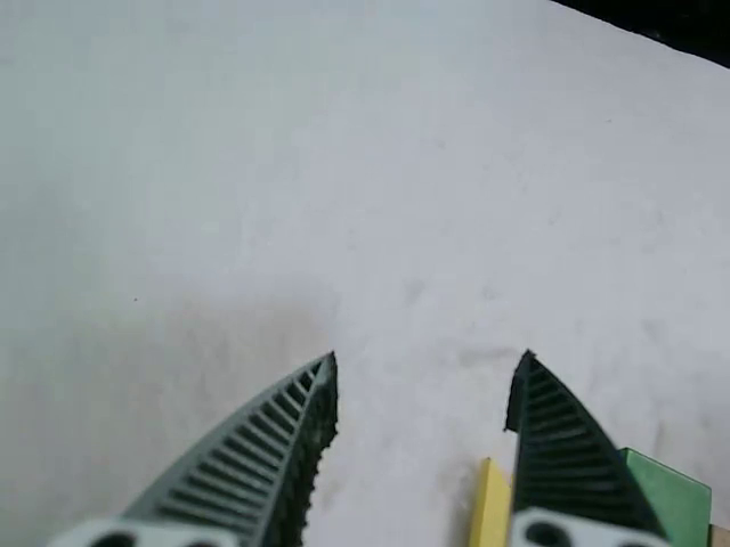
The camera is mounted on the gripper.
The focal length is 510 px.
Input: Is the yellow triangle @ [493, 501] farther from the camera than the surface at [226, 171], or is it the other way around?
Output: The surface at [226, 171]
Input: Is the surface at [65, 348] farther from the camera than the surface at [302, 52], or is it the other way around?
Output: The surface at [302, 52]
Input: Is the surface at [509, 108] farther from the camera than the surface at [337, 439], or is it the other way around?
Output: The surface at [509, 108]
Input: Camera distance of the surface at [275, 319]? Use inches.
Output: Approx. 7.7 inches
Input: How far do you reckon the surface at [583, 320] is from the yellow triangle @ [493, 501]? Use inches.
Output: Approx. 3.4 inches
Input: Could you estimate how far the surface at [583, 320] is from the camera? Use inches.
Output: Approx. 8.4 inches
